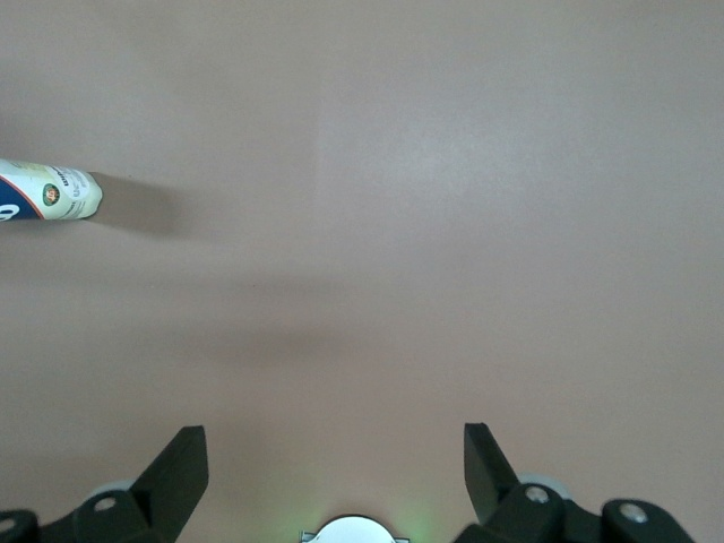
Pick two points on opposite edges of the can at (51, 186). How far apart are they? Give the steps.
Physical span ≈ 6.7 cm
Edge pixels: (51, 166), (51, 218)
Span in the image = 218 − 166 = 52 px
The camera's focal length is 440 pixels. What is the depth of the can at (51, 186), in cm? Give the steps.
Depth = focal length × physical span / span in the image = 440 × 6.7 / 52 = 56.7 cm
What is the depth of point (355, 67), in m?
0.63
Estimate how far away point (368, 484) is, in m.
0.73
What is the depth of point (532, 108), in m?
0.64
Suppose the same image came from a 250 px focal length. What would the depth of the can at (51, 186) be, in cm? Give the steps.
Depth = focal length × physical span / span in the image = 250 × 6.7 / 52 = 32.2 cm
